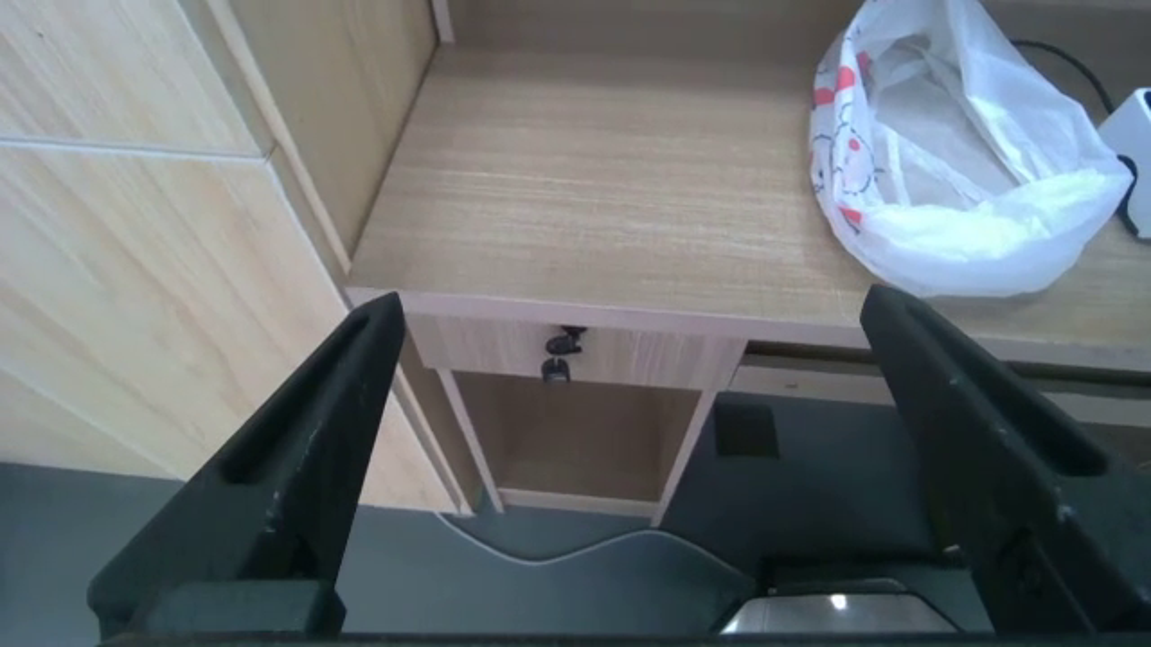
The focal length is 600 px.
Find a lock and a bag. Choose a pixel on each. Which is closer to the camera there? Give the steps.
Lock: at (562, 351), depth ≈ 48.1 cm
Bag: at (952, 146), depth ≈ 53.5 cm
Depths: 48.1 < 53.5
Closer to the camera: lock
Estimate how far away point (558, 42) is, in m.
0.623
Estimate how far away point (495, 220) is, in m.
0.482
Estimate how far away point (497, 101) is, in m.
0.565
